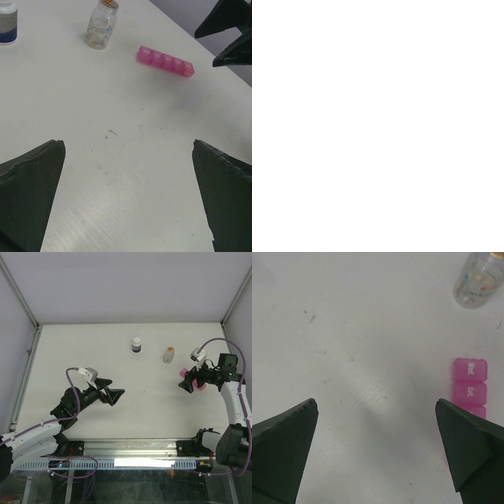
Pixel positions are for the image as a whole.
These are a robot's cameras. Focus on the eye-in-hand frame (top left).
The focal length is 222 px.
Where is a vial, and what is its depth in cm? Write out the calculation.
Pixel: (100, 23)
Edge pixels: (89, 19), (113, 27)
Span in pixels = sqrt((113 - 89)^2 + (27 - 19)^2) = 25 px
Actual span ≈ 5.0 cm
Distance from the camera = focal length * actual span / span in pixels = 222 * 5.0 / 25 = 44.4 cm
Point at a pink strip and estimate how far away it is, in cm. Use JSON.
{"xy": [165, 61], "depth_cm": 51.2}
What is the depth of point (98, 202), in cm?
29.1
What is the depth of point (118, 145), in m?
0.354
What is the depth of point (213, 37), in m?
0.689
